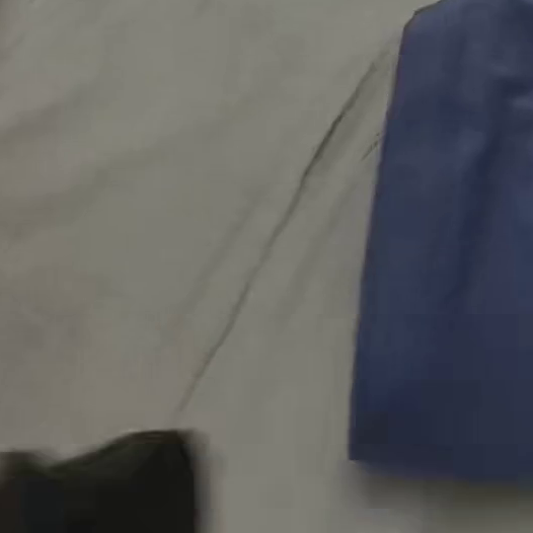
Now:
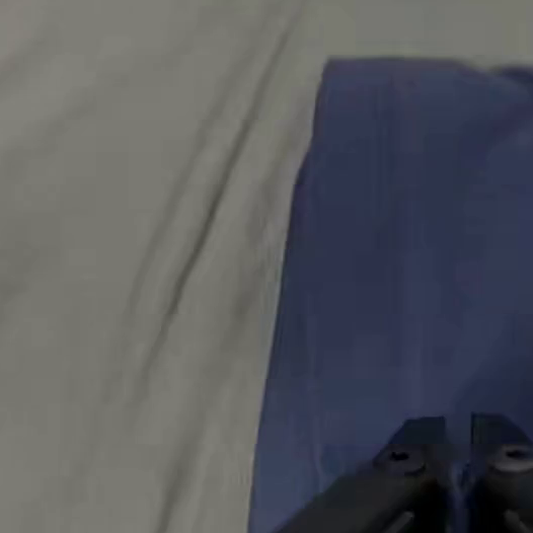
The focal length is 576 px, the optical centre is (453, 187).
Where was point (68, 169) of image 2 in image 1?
[110, 214]
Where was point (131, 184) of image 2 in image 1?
[168, 241]
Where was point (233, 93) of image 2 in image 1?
[277, 169]
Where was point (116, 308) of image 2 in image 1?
[138, 358]
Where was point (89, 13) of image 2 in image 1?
[149, 61]
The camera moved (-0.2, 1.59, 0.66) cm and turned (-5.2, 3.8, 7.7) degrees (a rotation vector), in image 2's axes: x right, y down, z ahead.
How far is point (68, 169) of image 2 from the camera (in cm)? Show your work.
Match in image 1: (110, 214)
Lens distortion: too large to triangulate
Depth by eye ≈ 15.9 cm
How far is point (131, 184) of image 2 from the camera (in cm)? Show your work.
Match in image 1: (168, 241)
Lens distortion: too large to triangulate
Depth by eye ≈ 15.8 cm
